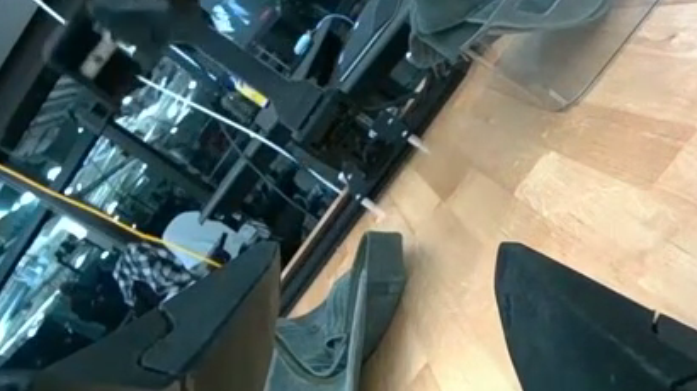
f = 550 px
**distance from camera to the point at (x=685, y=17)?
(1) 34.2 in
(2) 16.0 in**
2

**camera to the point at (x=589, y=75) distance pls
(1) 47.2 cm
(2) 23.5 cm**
1

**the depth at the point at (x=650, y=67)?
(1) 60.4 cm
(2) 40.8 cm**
2

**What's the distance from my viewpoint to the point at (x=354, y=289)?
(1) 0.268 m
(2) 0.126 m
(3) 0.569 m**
3

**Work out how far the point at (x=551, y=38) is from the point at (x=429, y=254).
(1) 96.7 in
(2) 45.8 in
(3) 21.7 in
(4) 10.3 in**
4

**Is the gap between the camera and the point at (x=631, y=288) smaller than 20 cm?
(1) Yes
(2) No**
2

